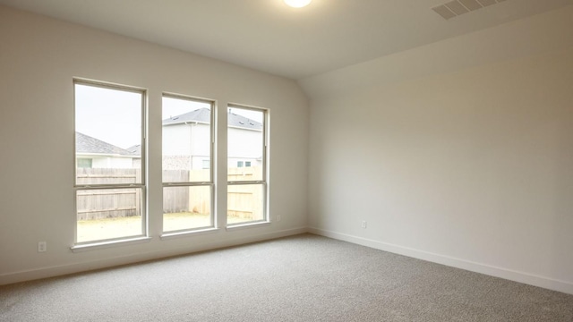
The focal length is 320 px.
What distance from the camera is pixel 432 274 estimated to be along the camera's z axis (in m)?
3.86

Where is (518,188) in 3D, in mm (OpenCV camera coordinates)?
(2677, 315, 3691)

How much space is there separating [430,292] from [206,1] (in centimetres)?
367

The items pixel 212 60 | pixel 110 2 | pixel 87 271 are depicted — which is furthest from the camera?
pixel 212 60

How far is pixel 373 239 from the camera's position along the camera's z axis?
509cm

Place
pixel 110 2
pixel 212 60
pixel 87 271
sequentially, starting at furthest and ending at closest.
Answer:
pixel 212 60 > pixel 87 271 > pixel 110 2

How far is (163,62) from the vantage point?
4359 millimetres

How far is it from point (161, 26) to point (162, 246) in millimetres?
2812

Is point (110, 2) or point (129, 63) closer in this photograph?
point (110, 2)

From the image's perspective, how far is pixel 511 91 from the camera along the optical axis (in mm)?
3764

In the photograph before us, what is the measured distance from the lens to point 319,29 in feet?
12.1

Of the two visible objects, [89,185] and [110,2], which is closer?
[110,2]

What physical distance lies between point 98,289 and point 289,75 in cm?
417

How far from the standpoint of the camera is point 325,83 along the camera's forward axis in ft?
18.3

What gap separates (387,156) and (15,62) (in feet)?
15.7

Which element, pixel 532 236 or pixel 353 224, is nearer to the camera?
pixel 532 236

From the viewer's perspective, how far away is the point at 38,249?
138 inches

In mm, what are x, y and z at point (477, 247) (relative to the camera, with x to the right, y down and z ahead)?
(2374, 1073, 3979)

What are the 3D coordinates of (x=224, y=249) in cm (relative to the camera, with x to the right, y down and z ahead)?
(-94, 133, 482)

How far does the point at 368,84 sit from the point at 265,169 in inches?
88.4

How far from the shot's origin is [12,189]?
3373 mm

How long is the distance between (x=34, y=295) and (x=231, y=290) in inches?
73.1

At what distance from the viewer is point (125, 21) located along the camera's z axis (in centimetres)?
358
